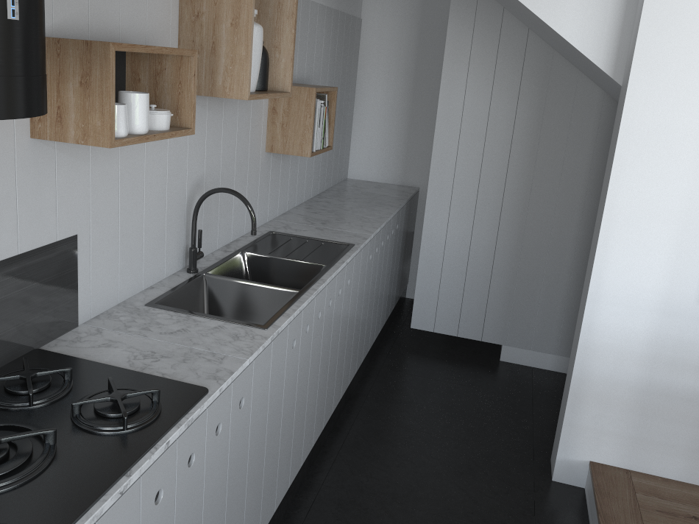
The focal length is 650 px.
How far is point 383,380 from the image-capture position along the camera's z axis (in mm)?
3807

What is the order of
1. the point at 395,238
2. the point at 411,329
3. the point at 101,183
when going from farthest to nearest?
the point at 411,329, the point at 395,238, the point at 101,183

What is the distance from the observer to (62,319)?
1931 millimetres

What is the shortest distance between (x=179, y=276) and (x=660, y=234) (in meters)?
1.92

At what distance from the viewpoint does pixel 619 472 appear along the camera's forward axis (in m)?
2.91

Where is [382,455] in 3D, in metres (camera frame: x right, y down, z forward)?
(0.15, 0.90, 3.09)

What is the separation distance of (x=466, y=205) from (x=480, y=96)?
26.1 inches

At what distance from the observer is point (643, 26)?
246 centimetres

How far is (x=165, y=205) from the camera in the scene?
2407mm

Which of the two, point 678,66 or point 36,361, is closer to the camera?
point 36,361

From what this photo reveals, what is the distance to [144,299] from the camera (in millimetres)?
2275

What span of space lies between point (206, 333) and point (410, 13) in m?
3.38

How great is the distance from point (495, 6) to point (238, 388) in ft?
9.20

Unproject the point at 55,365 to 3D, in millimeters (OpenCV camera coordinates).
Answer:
(-798, 281, 1751)

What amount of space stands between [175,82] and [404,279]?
3149 mm

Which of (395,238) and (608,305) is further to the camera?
(395,238)

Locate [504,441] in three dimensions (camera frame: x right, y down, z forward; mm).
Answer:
(768, 889, 3312)

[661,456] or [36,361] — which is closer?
[36,361]

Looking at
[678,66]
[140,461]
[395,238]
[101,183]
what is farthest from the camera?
[395,238]

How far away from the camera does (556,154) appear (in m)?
3.81

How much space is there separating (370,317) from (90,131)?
2.38 metres

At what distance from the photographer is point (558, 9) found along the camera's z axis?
2667 mm

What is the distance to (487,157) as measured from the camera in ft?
12.8
